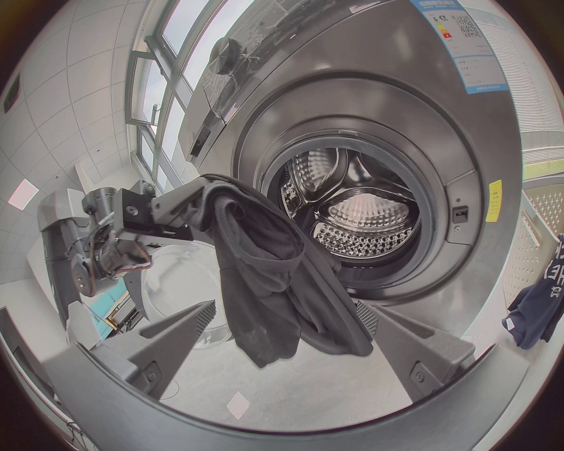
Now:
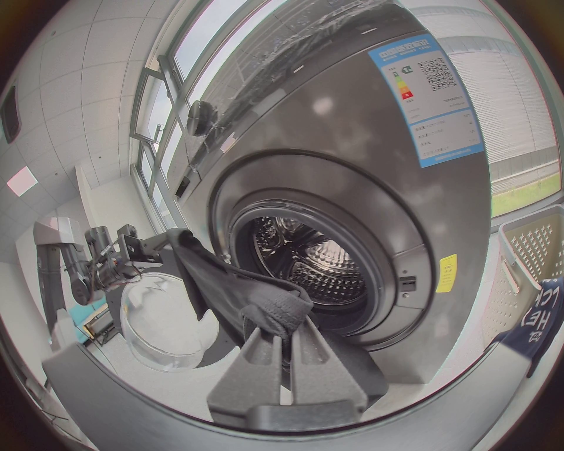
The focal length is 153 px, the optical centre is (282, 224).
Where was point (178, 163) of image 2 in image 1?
[195, 116]
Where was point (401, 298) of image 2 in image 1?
[453, 232]
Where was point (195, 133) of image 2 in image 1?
[220, 71]
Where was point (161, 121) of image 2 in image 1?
[156, 102]
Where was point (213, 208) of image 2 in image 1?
[240, 157]
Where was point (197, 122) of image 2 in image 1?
[224, 59]
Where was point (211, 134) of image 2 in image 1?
[242, 68]
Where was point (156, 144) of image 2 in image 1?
[154, 126]
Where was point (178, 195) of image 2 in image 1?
[194, 154]
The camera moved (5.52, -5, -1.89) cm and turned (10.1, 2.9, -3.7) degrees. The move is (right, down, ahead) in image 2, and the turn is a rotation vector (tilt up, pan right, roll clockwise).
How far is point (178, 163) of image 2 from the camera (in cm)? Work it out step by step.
Same point in image 1: (195, 116)
Lens distortion: too large to triangulate
Depth ≈ 28.8 cm
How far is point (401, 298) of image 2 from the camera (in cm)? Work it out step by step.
Same point in image 1: (453, 232)
Lens distortion: too large to triangulate
Depth ≈ 16.0 cm
